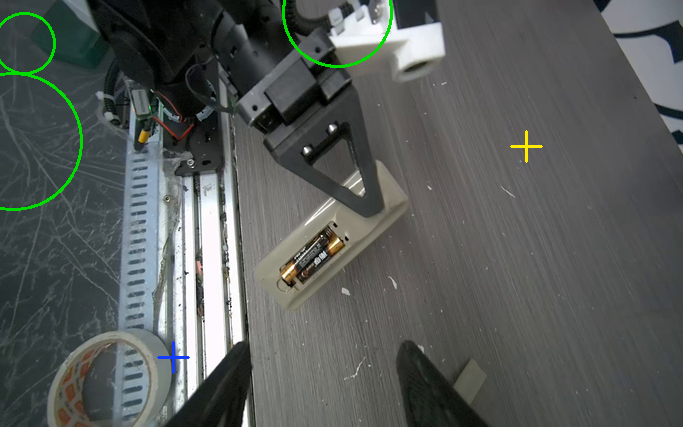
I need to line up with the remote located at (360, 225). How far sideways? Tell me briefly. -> Should be 0.029 meters to the right.
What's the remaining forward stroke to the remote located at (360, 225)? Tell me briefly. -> About 0.108 meters.
